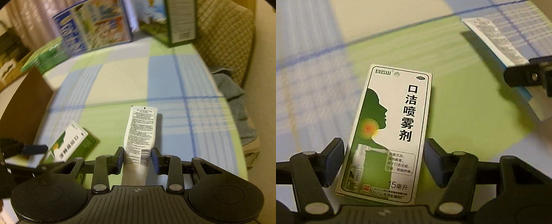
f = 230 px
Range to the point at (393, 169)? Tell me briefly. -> 17.0 cm, roughly.
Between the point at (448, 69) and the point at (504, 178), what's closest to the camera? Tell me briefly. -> The point at (504, 178) is nearer the lens.
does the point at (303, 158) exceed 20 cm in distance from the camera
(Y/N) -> N
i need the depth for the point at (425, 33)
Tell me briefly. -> 28.0 cm.
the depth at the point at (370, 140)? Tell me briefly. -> Roughly 17.6 cm from the viewpoint.
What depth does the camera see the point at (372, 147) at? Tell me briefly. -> It's roughly 17.4 cm from the lens.
